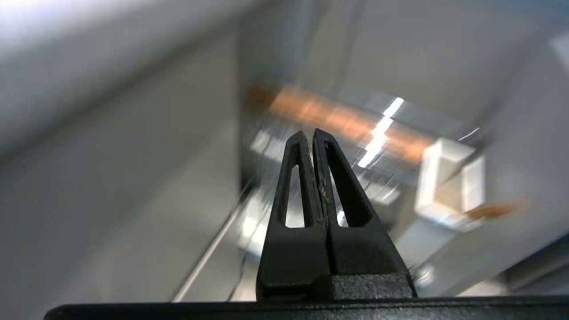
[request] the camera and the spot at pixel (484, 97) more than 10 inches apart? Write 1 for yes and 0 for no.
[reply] 1
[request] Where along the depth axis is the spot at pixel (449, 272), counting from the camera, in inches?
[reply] Maybe 18.7 inches.
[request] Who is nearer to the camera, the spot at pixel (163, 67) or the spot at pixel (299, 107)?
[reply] I'd say the spot at pixel (163, 67).
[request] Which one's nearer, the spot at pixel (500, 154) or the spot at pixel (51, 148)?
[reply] That would be the spot at pixel (51, 148).
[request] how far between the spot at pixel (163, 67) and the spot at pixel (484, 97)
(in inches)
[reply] They're about 25.1 inches apart.
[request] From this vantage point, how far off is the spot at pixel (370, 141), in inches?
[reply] I'd estimate 19.6 inches.
